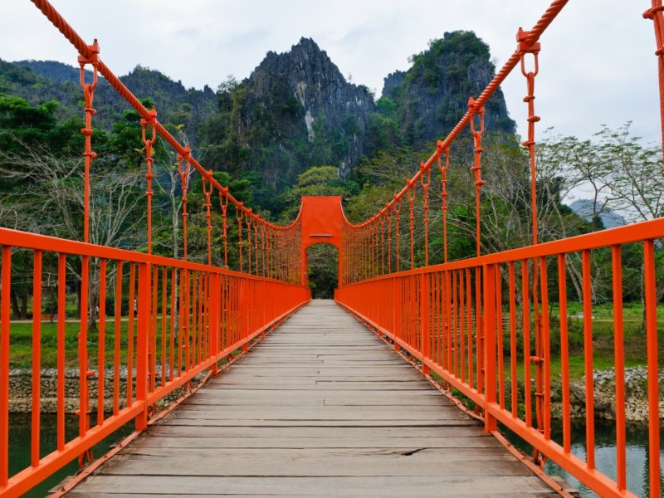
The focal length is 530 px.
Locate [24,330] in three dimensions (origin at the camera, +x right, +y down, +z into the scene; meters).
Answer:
(-9.00, 2.39, 15.41)

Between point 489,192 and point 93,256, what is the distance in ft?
35.9

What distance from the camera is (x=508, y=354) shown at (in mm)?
11000

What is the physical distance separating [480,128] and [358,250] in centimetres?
810

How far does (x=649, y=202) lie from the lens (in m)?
9.66

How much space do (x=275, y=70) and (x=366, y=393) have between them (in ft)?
155

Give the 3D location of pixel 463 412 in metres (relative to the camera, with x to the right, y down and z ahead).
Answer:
(0.56, 0.69, 2.26)

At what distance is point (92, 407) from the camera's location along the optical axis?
38.0 ft

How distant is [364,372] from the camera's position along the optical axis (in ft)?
11.0

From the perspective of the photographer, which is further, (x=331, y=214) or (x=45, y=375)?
(x=331, y=214)

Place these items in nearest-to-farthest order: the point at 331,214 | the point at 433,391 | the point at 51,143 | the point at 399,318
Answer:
1. the point at 433,391
2. the point at 399,318
3. the point at 51,143
4. the point at 331,214

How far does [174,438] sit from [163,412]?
0.36 meters

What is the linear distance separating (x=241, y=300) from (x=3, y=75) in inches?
1695

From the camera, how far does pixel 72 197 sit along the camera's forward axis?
1165 cm

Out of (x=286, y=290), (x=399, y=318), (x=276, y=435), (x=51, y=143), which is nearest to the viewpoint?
(x=276, y=435)

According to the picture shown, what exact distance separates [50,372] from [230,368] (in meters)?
9.70

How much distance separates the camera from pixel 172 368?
2343 millimetres

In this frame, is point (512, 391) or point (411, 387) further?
point (411, 387)

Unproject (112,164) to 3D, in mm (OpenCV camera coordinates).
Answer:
(-6626, -2543, 15941)

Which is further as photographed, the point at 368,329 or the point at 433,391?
the point at 368,329

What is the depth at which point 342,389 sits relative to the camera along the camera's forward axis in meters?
2.81

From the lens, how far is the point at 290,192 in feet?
114

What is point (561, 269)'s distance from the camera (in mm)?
1333
